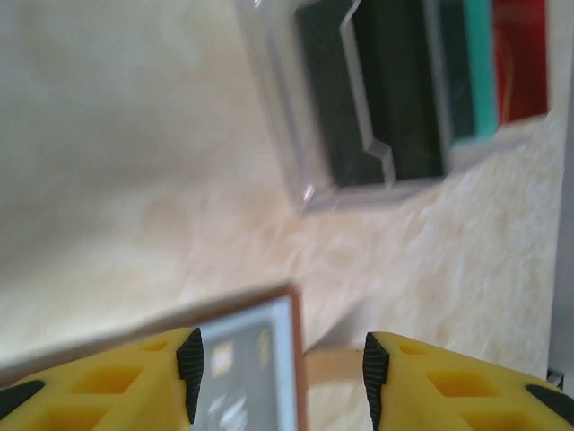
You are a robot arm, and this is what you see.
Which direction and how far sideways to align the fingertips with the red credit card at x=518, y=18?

Estimate: 10.7 cm to the right.

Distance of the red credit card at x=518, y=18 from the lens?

I'd estimate 15.9 cm.

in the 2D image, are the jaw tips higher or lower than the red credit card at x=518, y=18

The jaw tips are lower in the 2D image.

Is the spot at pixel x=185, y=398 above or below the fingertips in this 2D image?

In the 2D image, the spot at pixel x=185, y=398 is below the fingertips.

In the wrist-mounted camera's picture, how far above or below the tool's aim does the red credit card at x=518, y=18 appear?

Offset is 8.4 cm up.

